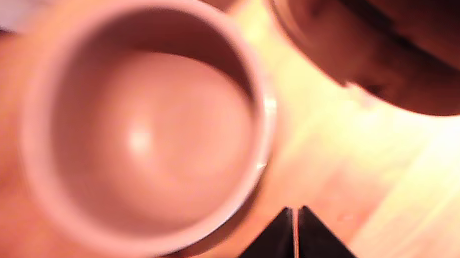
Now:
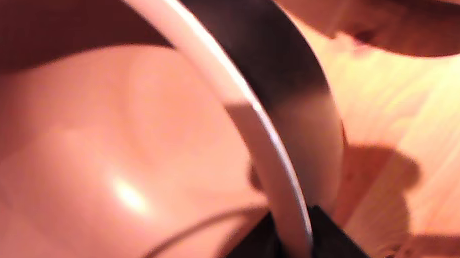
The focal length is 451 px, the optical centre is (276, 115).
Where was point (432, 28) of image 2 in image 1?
[432, 91]
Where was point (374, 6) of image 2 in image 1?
[384, 65]
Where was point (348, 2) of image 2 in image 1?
[362, 58]
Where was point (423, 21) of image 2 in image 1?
[425, 84]
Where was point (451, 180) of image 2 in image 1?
[437, 229]
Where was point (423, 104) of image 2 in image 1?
[418, 156]
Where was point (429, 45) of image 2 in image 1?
[428, 105]
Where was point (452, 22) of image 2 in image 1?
[450, 88]
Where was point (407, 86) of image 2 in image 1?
[406, 138]
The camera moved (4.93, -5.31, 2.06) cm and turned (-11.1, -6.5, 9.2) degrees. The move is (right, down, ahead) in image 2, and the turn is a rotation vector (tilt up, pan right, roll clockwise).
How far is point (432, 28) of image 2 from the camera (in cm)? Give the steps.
Same point in image 1: (432, 91)
Lens distortion: small
Without the rotation = (432, 91) rotated by (11.1, 6.5, -9.2) degrees = (485, -33)
Shift in y = -33 - 28 = -61 px
Pixels from centre = -33 - 115 = -148 px
Depth = (focal length * move down - pixels from centre * move ahead) / shift = (451 * (-5.31) - (-148) * 2.06) / (-61) = (-2394.81 - (-304.88)) / (-61) = -2089.93 / (-61) = 34.3 cm
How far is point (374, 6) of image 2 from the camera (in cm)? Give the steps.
Same point in image 1: (384, 65)
Lens distortion: small
Without the rotation = (384, 65) rotated by (11.1, 6.5, -9.2) degrees = (429, -52)
Shift in y = -52 - 6 = -58 px
Pixels from centre = -52 - 115 = -167 px
Depth = (focal length * move down - pixels from centre * move ahead) / shift = (451 * (-5.31) - (-167) * 2.06) / (-58) = (-2394.81 - (-344.02)) / (-58) = -2050.79 / (-58) = 35.4 cm
